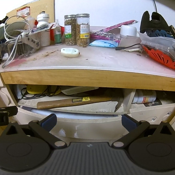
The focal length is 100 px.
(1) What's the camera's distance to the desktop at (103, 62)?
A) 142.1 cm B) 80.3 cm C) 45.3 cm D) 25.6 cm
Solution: D)
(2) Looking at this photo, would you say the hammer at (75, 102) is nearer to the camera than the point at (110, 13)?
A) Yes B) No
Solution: A)
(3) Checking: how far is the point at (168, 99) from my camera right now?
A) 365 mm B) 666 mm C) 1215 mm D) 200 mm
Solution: A)
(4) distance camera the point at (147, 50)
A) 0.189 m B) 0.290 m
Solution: B)
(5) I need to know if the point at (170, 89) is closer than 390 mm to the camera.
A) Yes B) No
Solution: A)
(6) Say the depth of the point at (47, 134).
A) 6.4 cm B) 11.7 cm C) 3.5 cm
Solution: A)
